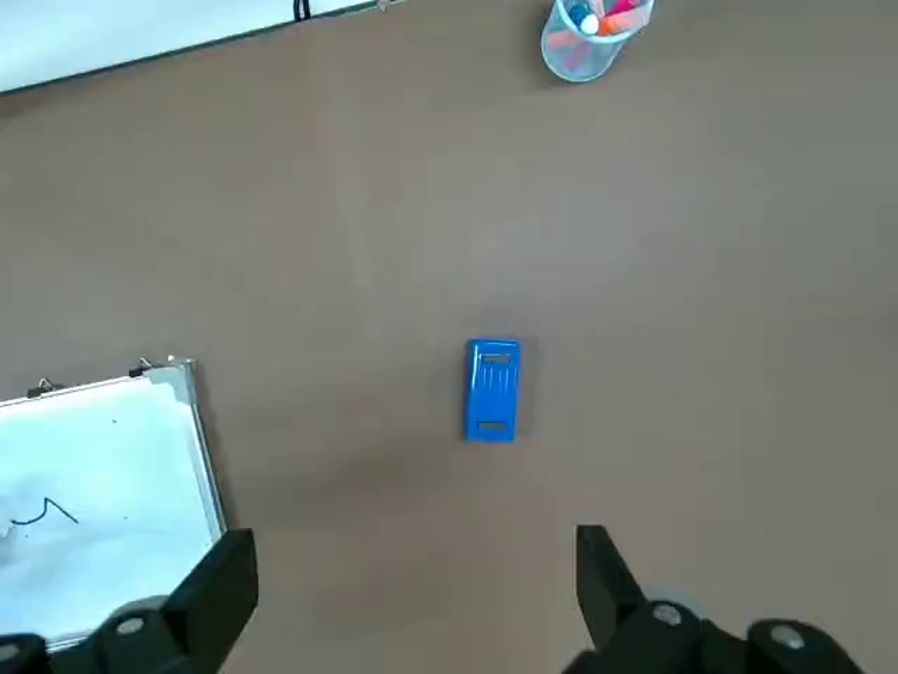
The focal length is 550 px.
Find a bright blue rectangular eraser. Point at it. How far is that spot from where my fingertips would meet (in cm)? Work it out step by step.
Where the fingertips would meet: at (421, 529), depth: about 15.6 cm
Bright blue rectangular eraser: at (494, 358), depth: about 56.3 cm
Ahead = object depth - fingertip depth = 56.3 - 15.6 = 40.7 cm
Right of the fingertips: about 5.4 cm
Down from the fingertips: about -3.5 cm
Distance = sqrt(ahead^2 + right^2 + down^2) = sqrt(40.7^2 + 5.4^2 + (-3.5)^2) = 41.2 cm
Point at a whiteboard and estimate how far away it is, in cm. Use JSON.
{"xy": [114, 450], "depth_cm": 60.9}
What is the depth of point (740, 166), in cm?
58.3
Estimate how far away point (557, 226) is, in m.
0.591
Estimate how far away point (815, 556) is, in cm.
61.2
